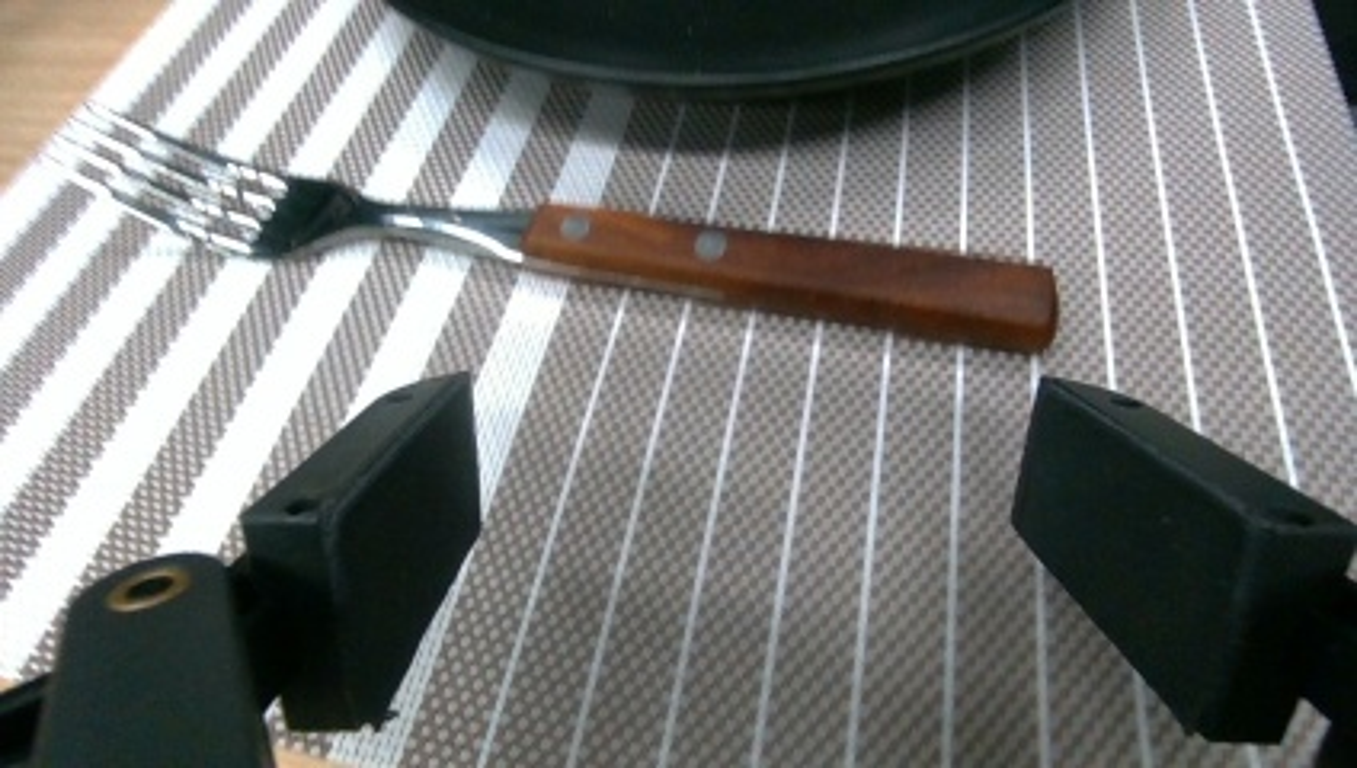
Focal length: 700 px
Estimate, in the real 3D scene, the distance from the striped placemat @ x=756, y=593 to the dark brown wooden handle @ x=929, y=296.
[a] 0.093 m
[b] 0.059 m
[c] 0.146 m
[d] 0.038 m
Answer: b
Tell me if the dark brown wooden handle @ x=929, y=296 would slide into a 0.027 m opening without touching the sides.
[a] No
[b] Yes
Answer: b
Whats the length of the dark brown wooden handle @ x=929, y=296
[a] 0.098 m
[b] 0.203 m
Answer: a
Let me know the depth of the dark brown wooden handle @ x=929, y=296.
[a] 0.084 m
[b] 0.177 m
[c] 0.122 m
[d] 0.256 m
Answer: c
